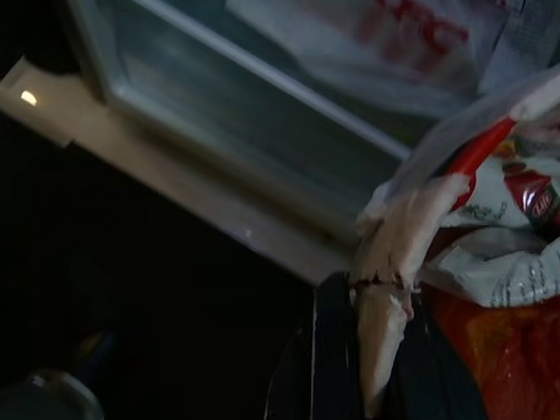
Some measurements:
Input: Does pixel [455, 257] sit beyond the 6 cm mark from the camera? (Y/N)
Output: Y
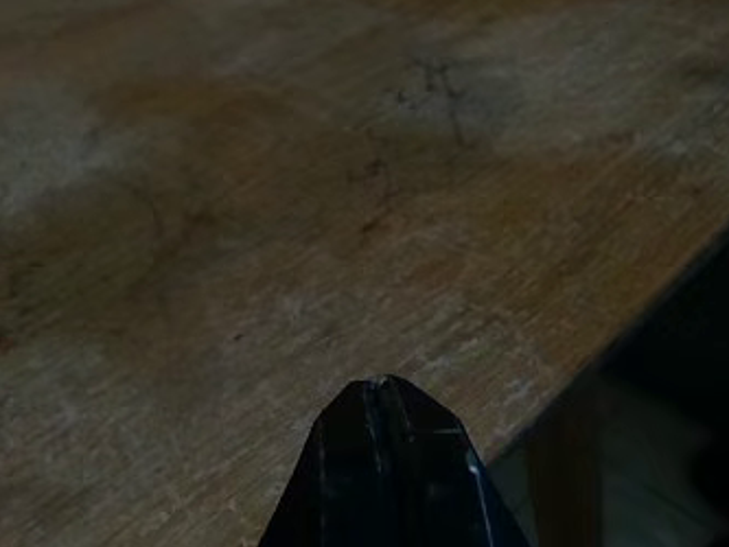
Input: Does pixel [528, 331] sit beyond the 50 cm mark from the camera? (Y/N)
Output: N
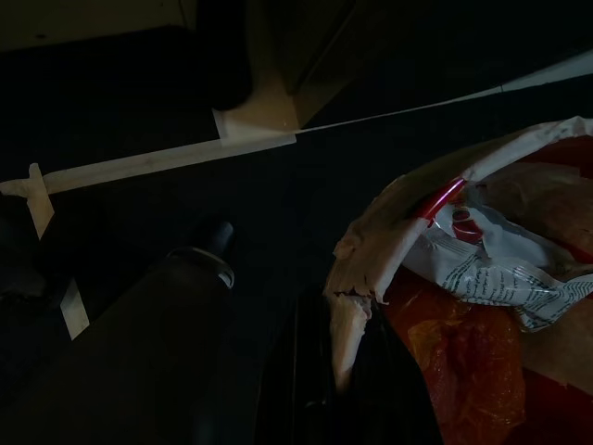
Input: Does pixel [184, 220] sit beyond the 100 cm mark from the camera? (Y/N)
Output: N
